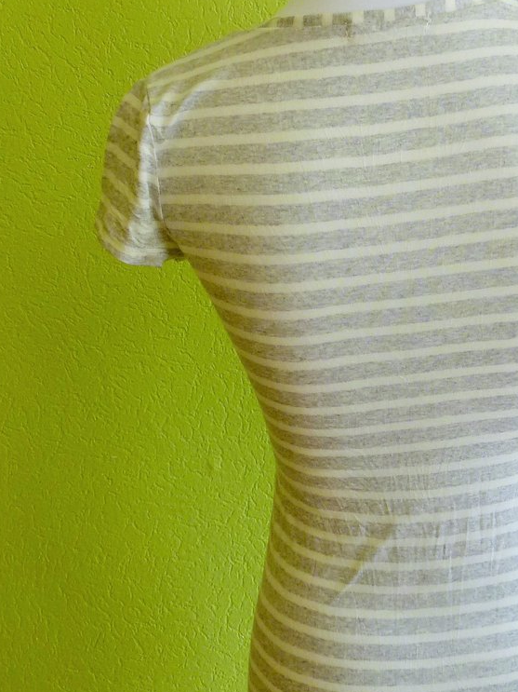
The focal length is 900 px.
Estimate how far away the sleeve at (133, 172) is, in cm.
70.0
